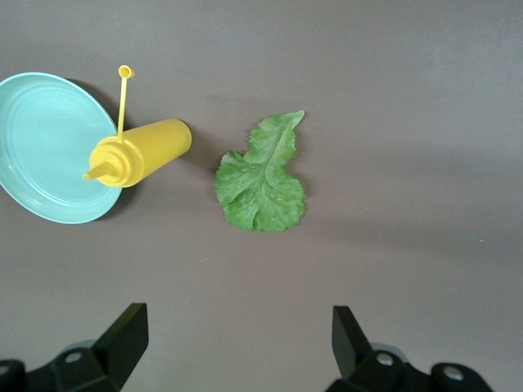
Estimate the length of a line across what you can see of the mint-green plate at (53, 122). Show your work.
Actual span ≈ 19.6 cm
Edges: (60, 77), (60, 222)
Span in pixels = 222 − 77 = 145 px
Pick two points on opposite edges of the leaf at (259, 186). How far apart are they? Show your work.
Actual span ≈ 14.5 cm
Edges: (259, 123), (260, 231)
Span in pixels = √((260 − 259)² + (231 − 123)²) = 108 px
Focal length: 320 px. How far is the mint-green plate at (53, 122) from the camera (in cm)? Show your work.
Depth = focal length × actual span / span in pixels = 320 × 19.6 / 145 = 43.3 cm
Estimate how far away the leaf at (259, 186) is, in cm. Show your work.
Depth = focal length × actual span / span in pixels = 320 × 14.5 / 108 = 43.0 cm
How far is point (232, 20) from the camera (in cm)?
35.4
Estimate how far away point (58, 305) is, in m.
0.534
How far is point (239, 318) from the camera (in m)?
0.498
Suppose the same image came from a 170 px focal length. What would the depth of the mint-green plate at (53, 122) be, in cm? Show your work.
Depth = focal length × actual span / span in pixels = 170 × 19.6 / 145 = 23.0 cm
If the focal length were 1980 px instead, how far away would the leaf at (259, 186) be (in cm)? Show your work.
Depth = focal length × actual span / span in pixels = 1980 × 14.5 / 108 = 265.8 cm
